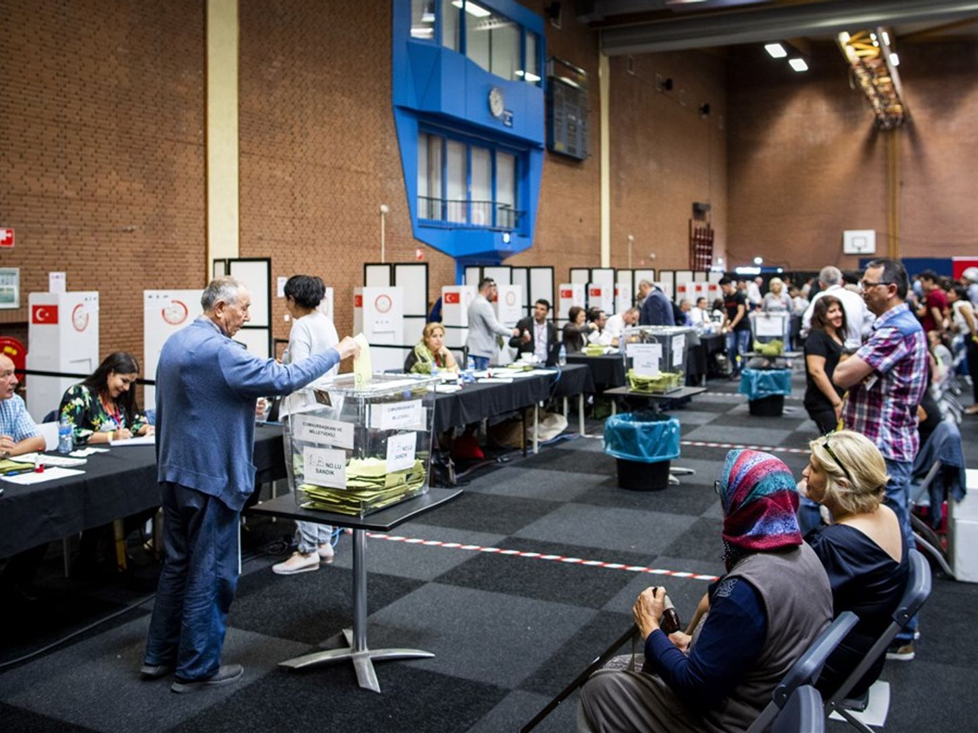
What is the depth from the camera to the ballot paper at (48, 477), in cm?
373.6
